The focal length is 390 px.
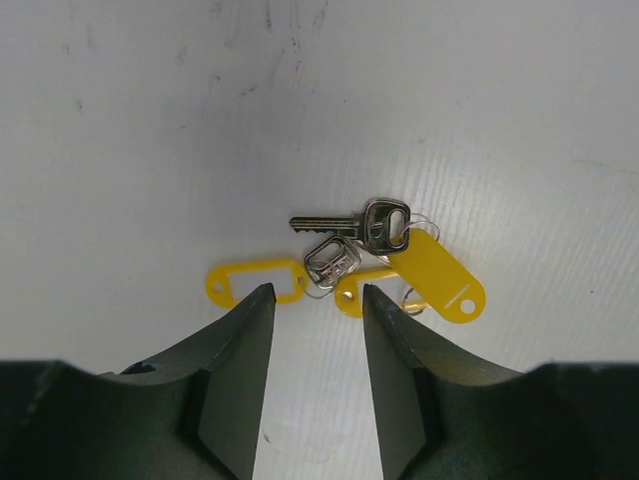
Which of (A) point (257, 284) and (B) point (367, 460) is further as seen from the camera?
(B) point (367, 460)

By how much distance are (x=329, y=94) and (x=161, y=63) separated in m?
0.070

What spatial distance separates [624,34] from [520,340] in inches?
5.41

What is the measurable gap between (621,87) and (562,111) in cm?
2.4

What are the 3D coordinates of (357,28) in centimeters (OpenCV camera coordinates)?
(1.4, -8.6, 15.3)

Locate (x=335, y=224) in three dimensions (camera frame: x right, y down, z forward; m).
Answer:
(0.006, -0.010, 0.175)

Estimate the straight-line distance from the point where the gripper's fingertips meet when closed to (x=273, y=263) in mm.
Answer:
39

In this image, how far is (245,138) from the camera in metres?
0.166

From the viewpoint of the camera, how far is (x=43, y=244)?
181mm

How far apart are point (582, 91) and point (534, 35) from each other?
0.031 meters

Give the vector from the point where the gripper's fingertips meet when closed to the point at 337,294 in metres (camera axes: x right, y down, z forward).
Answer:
(0.009, 0.006, 0.036)

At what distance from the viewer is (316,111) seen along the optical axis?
6.40 inches

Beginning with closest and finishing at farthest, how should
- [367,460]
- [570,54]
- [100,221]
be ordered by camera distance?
[570,54] < [100,221] < [367,460]

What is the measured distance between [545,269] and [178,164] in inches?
6.85

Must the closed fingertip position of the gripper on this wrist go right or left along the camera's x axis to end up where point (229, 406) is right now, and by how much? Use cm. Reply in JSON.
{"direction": "left", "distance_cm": 1.8}

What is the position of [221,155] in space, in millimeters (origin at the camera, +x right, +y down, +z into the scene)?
(-43, -39, 168)

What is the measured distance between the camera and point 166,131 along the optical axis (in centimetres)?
16.6

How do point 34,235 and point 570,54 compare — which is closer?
point 570,54

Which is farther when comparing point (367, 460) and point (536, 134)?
point (367, 460)

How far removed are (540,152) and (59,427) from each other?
7.29 inches

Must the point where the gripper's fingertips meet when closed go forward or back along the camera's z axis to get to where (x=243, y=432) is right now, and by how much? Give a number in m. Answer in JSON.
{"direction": "back", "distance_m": 0.053}

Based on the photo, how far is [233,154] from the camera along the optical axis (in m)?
0.168

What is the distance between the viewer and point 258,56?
0.157 metres

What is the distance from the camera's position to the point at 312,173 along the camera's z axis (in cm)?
17.0

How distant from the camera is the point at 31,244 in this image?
181mm

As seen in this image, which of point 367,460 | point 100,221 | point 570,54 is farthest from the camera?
point 367,460

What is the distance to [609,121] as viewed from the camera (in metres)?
0.162
